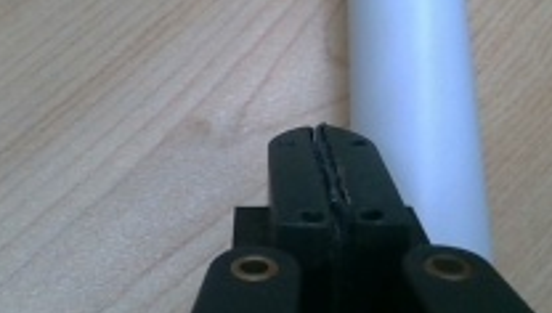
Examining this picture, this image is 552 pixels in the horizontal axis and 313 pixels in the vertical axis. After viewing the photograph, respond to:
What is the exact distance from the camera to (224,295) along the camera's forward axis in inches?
2.65

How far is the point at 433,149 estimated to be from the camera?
0.12 meters

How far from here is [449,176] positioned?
0.12 metres

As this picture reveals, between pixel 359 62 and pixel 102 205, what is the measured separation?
6.3cm

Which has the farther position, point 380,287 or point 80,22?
point 80,22

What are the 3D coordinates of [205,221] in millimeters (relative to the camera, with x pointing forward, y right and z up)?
(120, -15, -14)

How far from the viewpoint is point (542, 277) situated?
0.12 m

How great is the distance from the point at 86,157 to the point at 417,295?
0.262ft

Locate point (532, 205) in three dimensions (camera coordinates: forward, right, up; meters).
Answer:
(0.129, 0.056, -0.011)

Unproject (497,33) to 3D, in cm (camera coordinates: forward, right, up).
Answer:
(14.1, 5.4, 3.0)

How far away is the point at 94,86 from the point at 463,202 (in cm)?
8.1

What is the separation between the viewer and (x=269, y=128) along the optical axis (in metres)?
0.13

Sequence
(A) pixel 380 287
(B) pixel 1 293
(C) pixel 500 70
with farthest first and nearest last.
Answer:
1. (C) pixel 500 70
2. (B) pixel 1 293
3. (A) pixel 380 287

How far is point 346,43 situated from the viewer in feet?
0.45

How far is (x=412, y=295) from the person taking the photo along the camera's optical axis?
0.226 feet

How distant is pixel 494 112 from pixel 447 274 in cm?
7.2

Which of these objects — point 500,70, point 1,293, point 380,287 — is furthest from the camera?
point 500,70

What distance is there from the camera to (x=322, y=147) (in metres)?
0.10

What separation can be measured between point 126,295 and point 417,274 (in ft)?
0.21

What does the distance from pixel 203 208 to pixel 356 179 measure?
0.147 feet

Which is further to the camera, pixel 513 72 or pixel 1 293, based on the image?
pixel 513 72

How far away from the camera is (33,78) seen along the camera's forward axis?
12.5cm

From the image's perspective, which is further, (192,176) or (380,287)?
(192,176)
